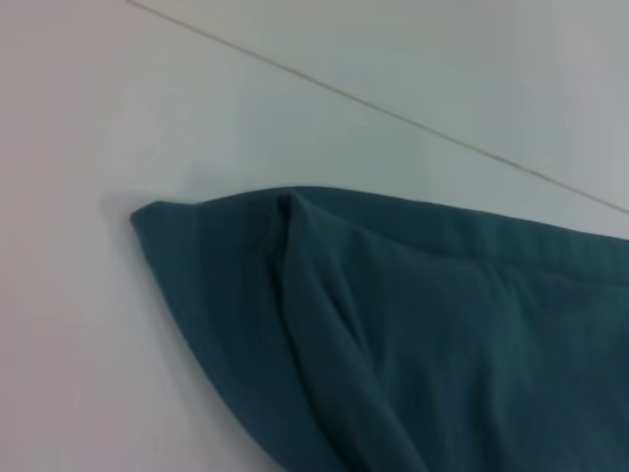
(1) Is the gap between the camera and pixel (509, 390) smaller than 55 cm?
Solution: Yes
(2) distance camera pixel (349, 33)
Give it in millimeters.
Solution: ~336 mm
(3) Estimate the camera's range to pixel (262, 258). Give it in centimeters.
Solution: ~23.4 cm
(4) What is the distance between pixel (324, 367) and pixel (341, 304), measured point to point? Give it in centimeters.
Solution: ~3.0 cm
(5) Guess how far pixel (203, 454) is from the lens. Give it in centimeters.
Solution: ~19.1 cm
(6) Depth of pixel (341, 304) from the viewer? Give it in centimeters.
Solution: ~24.4 cm
